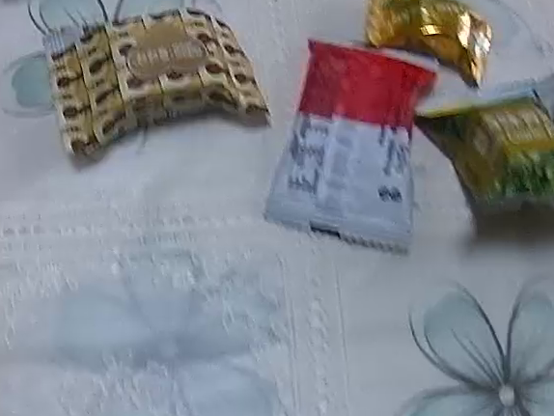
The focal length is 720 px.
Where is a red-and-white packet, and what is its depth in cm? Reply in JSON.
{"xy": [350, 148], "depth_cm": 23.1}
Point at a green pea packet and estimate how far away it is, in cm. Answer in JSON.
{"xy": [514, 148], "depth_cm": 20.7}
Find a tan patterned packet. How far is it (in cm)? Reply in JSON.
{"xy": [157, 80], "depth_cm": 22.9}
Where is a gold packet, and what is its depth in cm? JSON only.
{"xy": [428, 22], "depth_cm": 23.7}
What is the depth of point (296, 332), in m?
0.228
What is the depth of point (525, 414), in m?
0.220
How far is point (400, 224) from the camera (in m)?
0.227
